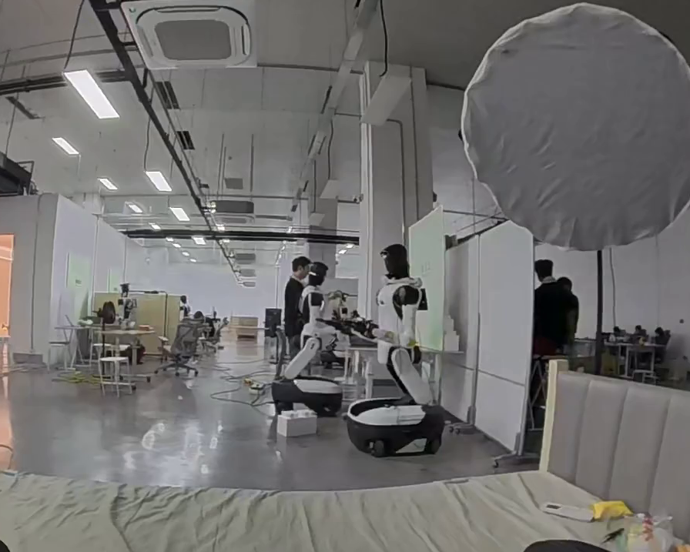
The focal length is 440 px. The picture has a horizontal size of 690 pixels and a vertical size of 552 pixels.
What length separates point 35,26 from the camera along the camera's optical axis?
15.113ft

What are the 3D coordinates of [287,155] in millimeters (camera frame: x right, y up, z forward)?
(-1111, 2484, 8738)

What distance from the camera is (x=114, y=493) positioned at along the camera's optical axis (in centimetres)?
96.8

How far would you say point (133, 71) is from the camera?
4179 mm

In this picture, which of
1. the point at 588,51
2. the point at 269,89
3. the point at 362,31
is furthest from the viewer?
the point at 269,89

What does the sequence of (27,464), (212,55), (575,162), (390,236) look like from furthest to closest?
1. (390,236)
2. (212,55)
3. (27,464)
4. (575,162)

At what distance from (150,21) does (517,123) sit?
9.809 feet

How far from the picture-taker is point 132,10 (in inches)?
108.08

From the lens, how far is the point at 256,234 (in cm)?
788.6

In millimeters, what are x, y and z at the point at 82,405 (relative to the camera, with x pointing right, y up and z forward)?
(-2824, -1373, 4005)

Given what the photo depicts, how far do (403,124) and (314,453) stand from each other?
540.4 centimetres

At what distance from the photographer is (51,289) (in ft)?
19.775

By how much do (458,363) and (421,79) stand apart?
4.839 m

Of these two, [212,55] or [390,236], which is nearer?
[212,55]

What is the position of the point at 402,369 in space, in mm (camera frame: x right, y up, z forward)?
(441, -694, 3241)

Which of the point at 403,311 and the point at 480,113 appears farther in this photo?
the point at 403,311

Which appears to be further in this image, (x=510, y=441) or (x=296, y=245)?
(x=296, y=245)

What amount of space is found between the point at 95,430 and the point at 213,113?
6.630 m

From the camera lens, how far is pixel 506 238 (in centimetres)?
339.8

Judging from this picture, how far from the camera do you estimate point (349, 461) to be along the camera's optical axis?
2.879 meters

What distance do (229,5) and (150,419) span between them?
372.7 centimetres

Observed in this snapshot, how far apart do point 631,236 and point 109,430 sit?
3.869 metres

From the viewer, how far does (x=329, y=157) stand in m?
8.214
